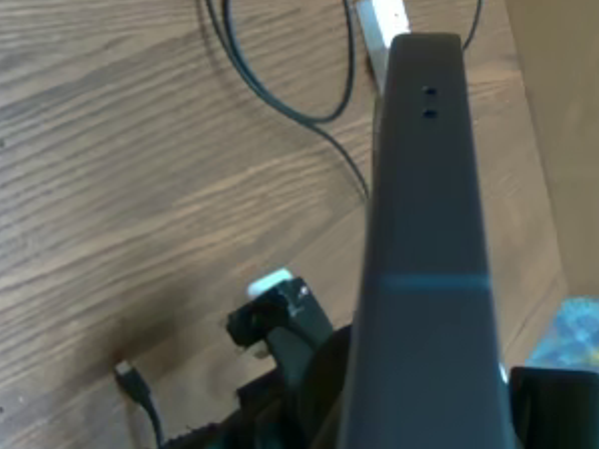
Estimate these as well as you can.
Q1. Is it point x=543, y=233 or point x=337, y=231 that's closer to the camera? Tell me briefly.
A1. I'd say point x=337, y=231.

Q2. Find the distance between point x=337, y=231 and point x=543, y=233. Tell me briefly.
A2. ~52.4 cm

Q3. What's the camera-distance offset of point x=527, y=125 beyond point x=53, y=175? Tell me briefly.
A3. Estimated 55.6 cm.

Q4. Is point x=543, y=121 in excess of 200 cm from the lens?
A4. nope

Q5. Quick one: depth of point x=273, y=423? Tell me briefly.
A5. The depth is 36.1 cm.

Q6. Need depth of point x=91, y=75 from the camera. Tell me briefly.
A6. The camera is 45.2 cm from point x=91, y=75.

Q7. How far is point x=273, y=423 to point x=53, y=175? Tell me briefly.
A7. Looks like 20.4 cm.

